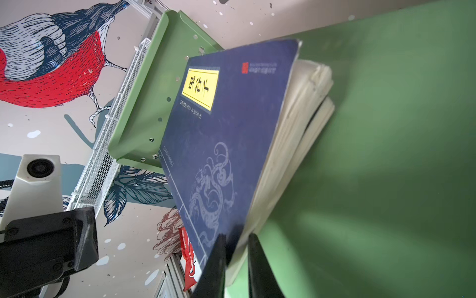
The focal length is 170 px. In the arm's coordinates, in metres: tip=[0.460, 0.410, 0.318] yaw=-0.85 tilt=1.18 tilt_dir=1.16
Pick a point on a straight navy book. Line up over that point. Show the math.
Straight navy book: pixel (222, 123)
Spot straight below the gripper: (237, 242)
Gap right in the image ~ 0.001 m
Gap up in the image ~ 0.070 m
Image right, in the arm's axes = (cos(yaw), sin(yaw)) = (cos(-0.85), sin(-0.85)) = (0.660, -0.751)
Image up, in the arm's axes = (-sin(yaw), cos(yaw)) = (0.751, 0.660)
Move = gap right * image right + gap up * image up = 0.001 * (0.660, -0.751) + 0.070 * (0.751, 0.660) = (0.053, 0.045) m
New position = tip + move = (0.460, 0.410) + (0.053, 0.045) = (0.513, 0.455) m
Distance to move = sqrt(0.053**2 + 0.045**2) = 0.070 m
Already lined up (within 0.02 m)? 0.070 >= 0.02, so no
